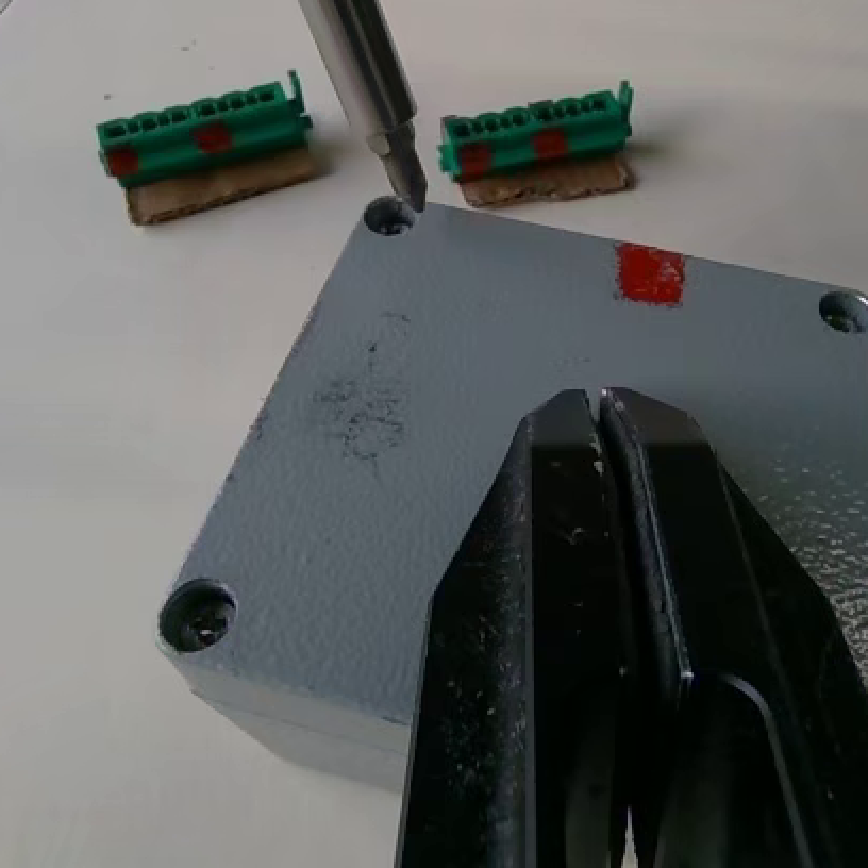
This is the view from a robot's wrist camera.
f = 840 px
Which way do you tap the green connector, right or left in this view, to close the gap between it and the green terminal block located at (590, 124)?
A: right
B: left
A
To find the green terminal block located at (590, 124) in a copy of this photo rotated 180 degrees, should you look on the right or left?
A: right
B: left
B
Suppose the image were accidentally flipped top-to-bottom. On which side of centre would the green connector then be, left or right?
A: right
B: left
B
